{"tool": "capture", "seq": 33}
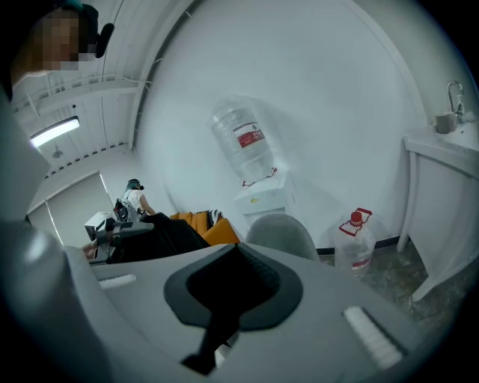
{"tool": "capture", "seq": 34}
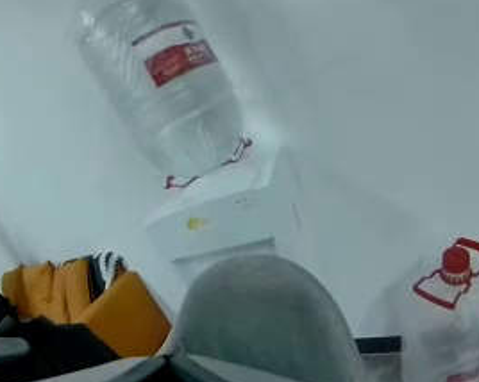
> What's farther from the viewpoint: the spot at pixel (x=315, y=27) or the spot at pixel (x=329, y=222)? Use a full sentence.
When the spot at pixel (x=315, y=27) and the spot at pixel (x=329, y=222) are compared by camera distance, the farther is the spot at pixel (x=329, y=222).
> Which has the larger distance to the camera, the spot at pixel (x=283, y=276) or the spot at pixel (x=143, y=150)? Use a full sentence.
Of the two, the spot at pixel (x=283, y=276) and the spot at pixel (x=143, y=150), the farther is the spot at pixel (x=143, y=150).
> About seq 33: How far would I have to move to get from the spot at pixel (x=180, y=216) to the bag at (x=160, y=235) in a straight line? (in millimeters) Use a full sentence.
The actual distance between the spot at pixel (x=180, y=216) and the bag at (x=160, y=235) is close to 1861 mm.
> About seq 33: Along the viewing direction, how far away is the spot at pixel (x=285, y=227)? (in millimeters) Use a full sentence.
The camera is separated from the spot at pixel (x=285, y=227) by 393 mm.
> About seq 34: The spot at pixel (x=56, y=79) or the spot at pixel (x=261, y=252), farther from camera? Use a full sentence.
When the spot at pixel (x=56, y=79) and the spot at pixel (x=261, y=252) are compared by camera distance, the farther is the spot at pixel (x=56, y=79).
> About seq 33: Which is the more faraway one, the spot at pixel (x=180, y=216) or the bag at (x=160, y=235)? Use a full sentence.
Between the spot at pixel (x=180, y=216) and the bag at (x=160, y=235), the greater distance from the camera belongs to the spot at pixel (x=180, y=216).
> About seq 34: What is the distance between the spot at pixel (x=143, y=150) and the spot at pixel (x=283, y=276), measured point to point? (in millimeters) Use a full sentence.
In the real scene, the spot at pixel (x=143, y=150) and the spot at pixel (x=283, y=276) are separated by 432 mm, point to point.
